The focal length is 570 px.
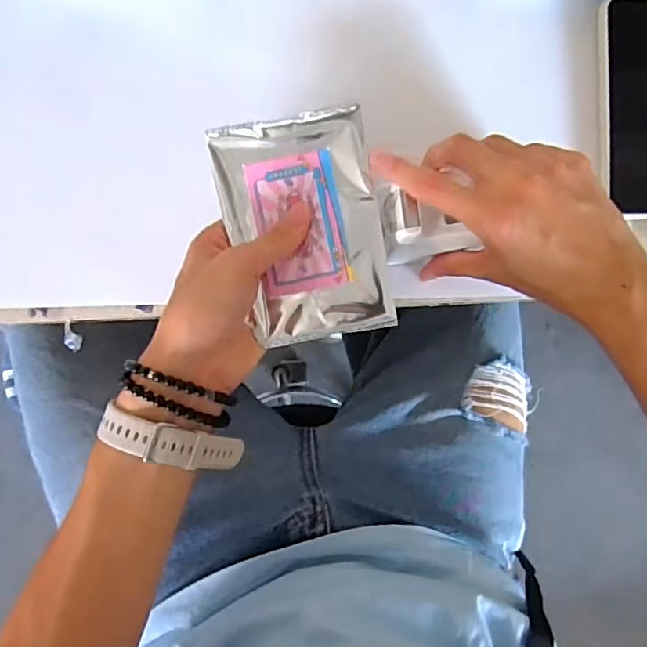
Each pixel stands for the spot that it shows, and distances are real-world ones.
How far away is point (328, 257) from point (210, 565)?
0.820 feet

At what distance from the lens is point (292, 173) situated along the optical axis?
368mm

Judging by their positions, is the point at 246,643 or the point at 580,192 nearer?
the point at 580,192

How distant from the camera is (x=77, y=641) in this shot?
31.2cm

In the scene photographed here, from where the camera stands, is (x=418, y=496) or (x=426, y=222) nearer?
(x=426, y=222)

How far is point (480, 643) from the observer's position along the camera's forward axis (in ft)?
1.27

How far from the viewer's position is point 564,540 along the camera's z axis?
1250 millimetres

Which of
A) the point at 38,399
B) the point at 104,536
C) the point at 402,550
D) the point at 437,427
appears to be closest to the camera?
the point at 104,536

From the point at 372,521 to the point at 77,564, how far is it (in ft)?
0.74

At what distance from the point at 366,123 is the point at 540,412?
1083 mm

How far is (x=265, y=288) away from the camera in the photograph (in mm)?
372

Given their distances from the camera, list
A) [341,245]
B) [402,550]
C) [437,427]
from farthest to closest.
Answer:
[437,427]
[402,550]
[341,245]

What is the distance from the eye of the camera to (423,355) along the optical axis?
1.725 feet

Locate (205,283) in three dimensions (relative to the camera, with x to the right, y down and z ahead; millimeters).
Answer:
(-64, -21, 326)

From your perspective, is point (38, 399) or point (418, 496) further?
point (38, 399)

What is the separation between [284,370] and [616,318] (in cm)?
82.4

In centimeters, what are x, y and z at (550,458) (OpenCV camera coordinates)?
(54.3, 32.5, 128.7)

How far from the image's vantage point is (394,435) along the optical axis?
0.48 m

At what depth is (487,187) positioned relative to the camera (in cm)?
33.2

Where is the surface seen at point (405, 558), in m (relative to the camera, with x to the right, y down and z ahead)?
(0.067, 0.189, 0.439)

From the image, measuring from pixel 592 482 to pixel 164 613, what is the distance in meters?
1.09

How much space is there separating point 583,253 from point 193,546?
13.70 inches

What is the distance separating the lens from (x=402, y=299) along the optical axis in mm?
413
